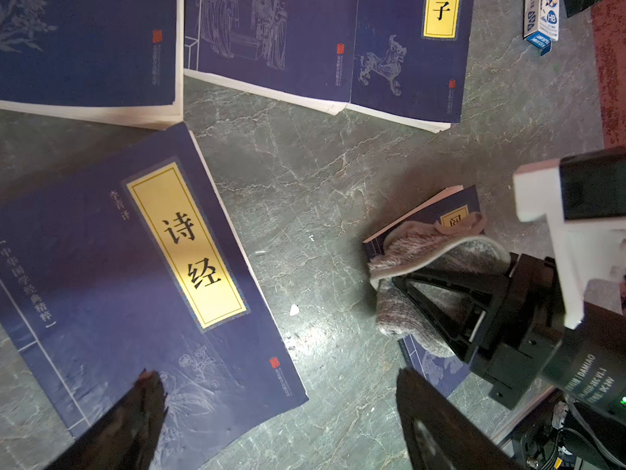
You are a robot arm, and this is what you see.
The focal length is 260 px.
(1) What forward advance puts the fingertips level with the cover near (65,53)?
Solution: About 11.1 centimeters
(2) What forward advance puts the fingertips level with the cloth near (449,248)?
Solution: About 11.3 centimeters
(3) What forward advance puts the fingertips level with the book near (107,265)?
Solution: About 5.7 centimeters
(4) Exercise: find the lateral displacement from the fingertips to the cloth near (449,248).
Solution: 12.9 centimeters right
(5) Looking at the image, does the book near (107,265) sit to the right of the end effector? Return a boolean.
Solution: False
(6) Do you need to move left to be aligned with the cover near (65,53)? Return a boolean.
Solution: True
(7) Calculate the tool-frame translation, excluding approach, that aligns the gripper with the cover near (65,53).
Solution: 12.0 centimeters left, then 10.6 centimeters up
